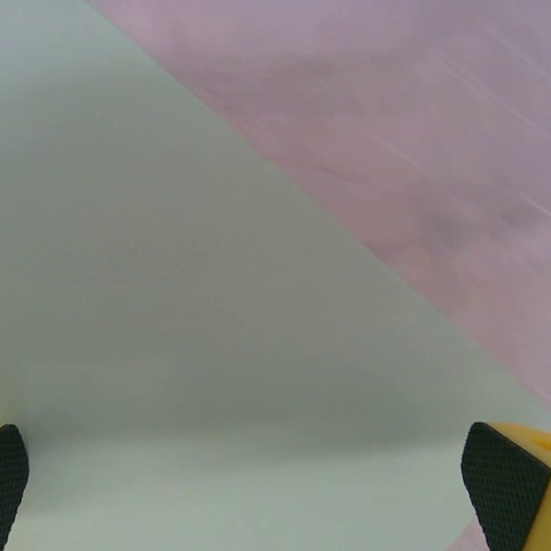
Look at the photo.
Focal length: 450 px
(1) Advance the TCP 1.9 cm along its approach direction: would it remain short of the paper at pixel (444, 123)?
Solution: Yes.
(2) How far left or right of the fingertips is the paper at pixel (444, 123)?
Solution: 43 mm to the right.
